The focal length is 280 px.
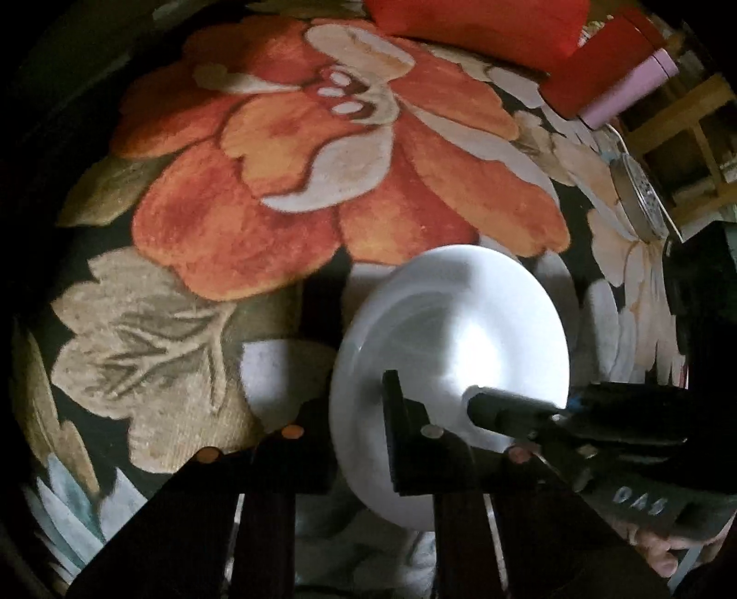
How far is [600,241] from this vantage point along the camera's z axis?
8.33 inches

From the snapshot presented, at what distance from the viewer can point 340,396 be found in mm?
93

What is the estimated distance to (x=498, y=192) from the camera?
178 mm

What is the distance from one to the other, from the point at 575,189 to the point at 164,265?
346 mm

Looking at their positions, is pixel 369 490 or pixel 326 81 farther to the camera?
pixel 326 81

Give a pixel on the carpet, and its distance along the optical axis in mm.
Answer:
(286, 194), 140 mm

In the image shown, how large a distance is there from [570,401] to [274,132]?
0.22 meters

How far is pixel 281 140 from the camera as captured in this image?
143 mm

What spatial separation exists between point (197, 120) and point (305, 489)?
0.21 meters

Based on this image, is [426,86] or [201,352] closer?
[201,352]

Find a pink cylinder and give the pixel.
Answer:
[631,87]

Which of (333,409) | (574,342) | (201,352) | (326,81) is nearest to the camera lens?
(333,409)

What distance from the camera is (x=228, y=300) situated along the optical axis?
12.5 cm

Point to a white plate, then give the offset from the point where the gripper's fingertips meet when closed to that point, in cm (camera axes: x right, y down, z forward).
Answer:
[455,341], offset (4.5, -1.8, 0.7)

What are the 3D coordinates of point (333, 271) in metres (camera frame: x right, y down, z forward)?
(-0.017, -0.018, 0.140)

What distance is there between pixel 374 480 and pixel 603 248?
0.30 m

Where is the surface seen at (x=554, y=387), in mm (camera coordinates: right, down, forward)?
(91, 39, 112)

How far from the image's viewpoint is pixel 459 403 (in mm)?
139

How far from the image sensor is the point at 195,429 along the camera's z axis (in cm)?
11.1

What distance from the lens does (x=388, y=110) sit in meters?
0.17
